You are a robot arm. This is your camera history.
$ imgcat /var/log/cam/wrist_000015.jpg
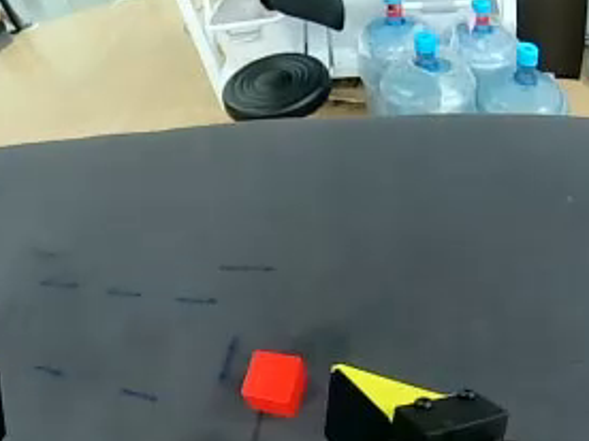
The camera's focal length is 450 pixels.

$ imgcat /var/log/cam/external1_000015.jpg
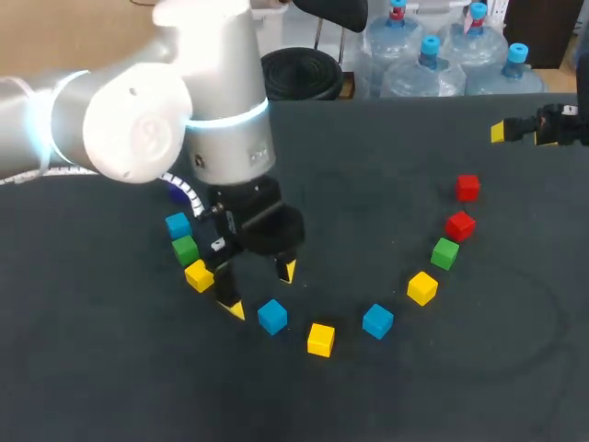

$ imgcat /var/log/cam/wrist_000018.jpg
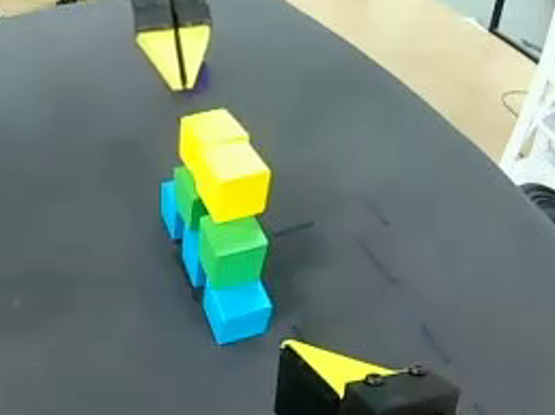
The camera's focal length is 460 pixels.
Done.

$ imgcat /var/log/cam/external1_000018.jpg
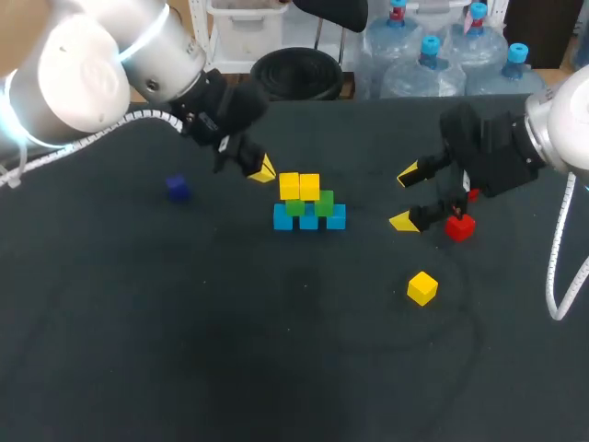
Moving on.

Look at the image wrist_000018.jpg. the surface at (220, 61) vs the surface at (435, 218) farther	the surface at (220, 61)
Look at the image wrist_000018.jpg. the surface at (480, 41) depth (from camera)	299.6 cm
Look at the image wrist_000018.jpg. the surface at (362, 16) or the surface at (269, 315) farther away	the surface at (362, 16)
